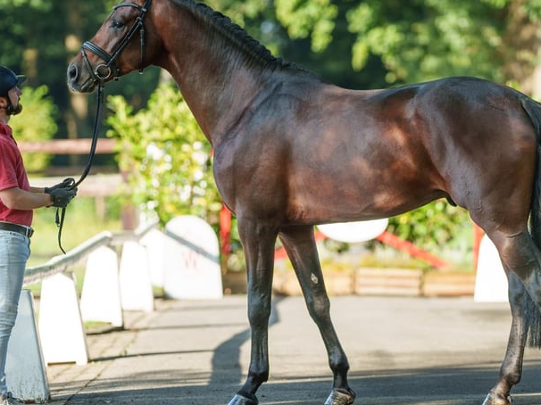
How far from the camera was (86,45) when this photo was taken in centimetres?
1460

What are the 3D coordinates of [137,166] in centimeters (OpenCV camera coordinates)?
(-179, -49, 3160)

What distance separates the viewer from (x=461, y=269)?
30.3 metres

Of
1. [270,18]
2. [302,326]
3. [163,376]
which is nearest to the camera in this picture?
[163,376]

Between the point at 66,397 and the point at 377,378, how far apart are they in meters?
2.78

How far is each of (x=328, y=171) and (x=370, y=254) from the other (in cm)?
1820

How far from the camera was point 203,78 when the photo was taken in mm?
14961

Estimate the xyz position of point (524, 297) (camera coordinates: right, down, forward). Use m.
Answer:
(1.51, 0.57, 13.90)

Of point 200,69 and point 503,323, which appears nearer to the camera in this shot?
point 200,69

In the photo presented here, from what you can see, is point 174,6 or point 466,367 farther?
point 466,367

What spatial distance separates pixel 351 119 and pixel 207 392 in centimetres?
264

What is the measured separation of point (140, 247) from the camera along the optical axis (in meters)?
24.9

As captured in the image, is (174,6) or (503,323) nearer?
(174,6)

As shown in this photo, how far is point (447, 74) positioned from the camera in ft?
203

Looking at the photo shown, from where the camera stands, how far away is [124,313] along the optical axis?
2542cm

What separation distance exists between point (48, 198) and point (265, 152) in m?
1.37

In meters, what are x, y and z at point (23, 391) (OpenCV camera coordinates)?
(-1.53, 1.17, 14.49)

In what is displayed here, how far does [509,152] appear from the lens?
42.6 ft

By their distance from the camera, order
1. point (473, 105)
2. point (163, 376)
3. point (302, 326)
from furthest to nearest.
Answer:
point (302, 326) > point (163, 376) > point (473, 105)

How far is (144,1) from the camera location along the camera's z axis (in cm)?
1481

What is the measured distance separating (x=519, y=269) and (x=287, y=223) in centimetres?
176

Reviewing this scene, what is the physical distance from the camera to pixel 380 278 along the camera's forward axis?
29013 mm

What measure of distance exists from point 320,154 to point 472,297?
49.4ft
